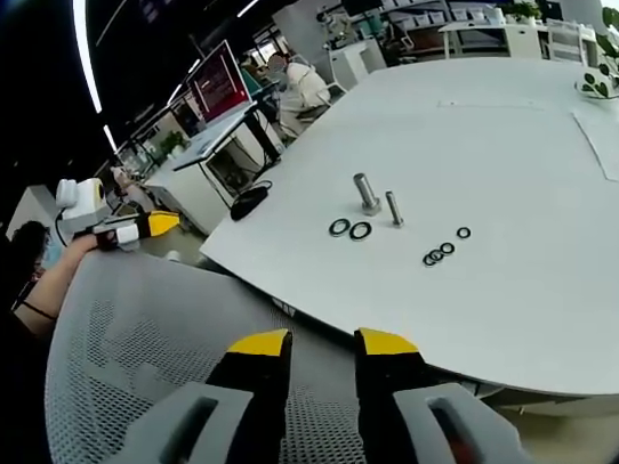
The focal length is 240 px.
**Looking at this photo, what's the depth of the spot at (423,116) (inches)? Just the number.**
20.2

**In this picture, how far from the camera is the spot at (359,62) (inches)? Just the number.**
127.4

**Find the distance between the spot at (369,265) and the camera. (in inches) Just the number.**
12.3

**how far the spot at (383,310) from the spot at (359,62)
(in inches) Just the number.**
167.0

**Find the real distance, not the image one, between the spot at (369,265) and the spot at (296,225). (in inches) Just the number.**
7.2

